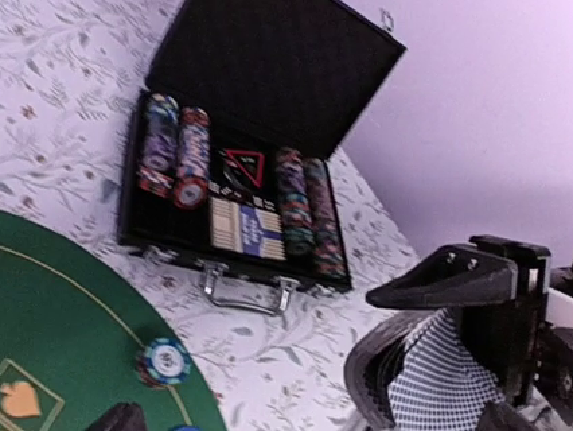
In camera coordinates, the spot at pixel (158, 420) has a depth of 36 cm.
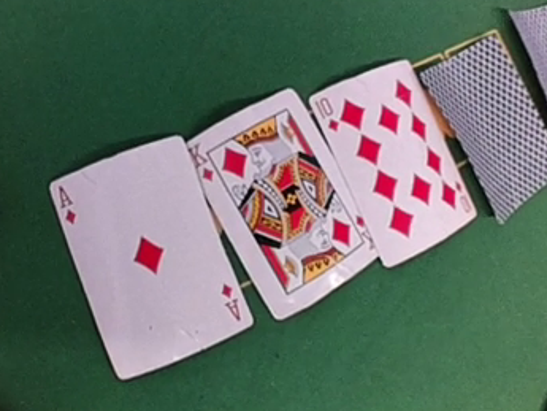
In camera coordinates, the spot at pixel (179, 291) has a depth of 21 cm.
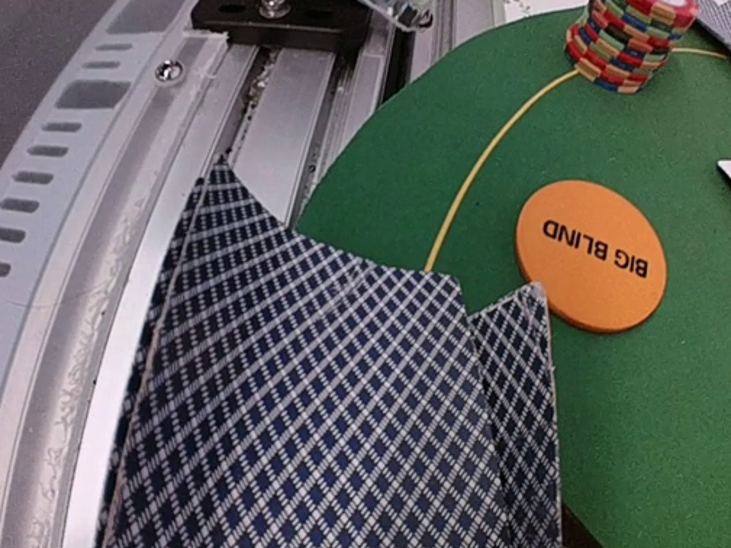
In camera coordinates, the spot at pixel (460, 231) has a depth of 13 cm.
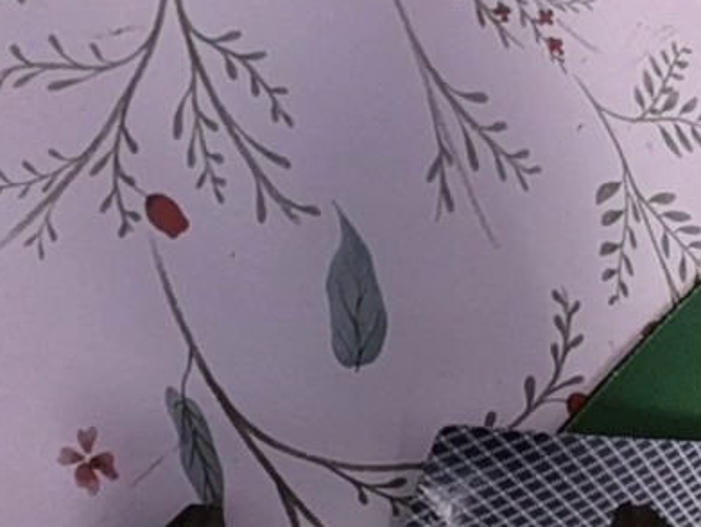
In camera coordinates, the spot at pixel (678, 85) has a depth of 12 cm.
